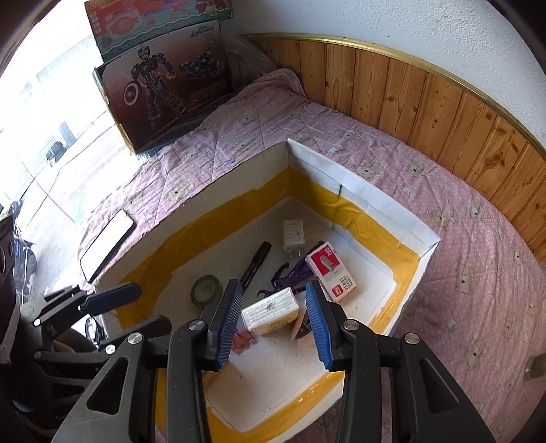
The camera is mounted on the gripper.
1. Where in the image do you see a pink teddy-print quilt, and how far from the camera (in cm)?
(341, 143), 42.6 cm
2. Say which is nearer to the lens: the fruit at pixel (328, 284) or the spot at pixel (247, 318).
I can't tell, because I don't see any fruit.
